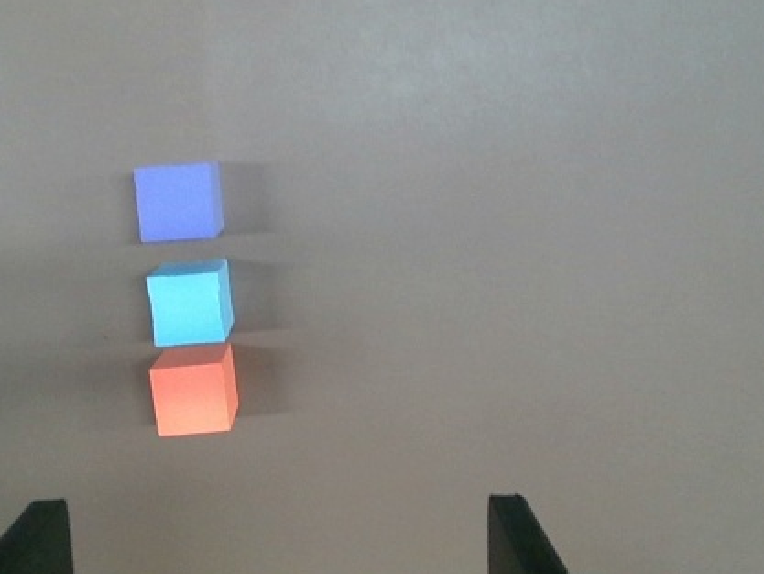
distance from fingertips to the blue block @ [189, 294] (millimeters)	435
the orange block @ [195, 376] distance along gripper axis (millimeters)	427
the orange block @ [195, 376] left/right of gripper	left
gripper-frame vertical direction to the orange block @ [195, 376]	down
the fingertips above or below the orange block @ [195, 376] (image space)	below
